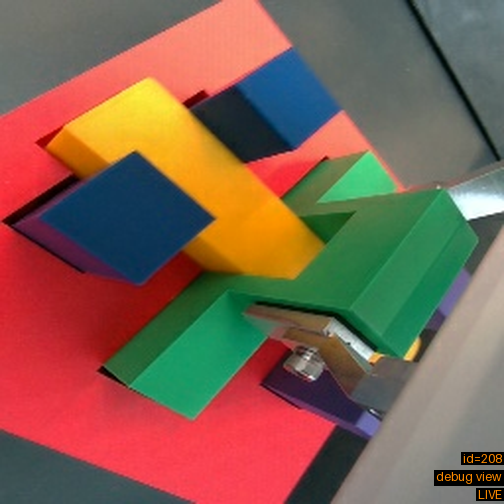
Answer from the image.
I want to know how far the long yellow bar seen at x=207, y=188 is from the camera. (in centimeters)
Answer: Approx. 13.5 centimeters
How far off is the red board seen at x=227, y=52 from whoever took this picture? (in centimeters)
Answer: Approx. 17.2 centimeters
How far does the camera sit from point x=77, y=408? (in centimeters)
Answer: Approx. 13.8 centimeters
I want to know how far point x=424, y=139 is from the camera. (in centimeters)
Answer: Approx. 34.4 centimeters
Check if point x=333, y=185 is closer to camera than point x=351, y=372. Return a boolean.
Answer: False
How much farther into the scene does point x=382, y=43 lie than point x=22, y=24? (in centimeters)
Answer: Approx. 13.8 centimeters
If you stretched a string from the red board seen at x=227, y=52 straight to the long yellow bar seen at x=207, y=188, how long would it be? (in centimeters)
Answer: Approx. 9.2 centimeters
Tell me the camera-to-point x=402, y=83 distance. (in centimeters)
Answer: Approx. 32.8 centimeters
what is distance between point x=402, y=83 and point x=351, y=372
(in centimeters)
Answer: Approx. 33.1 centimeters
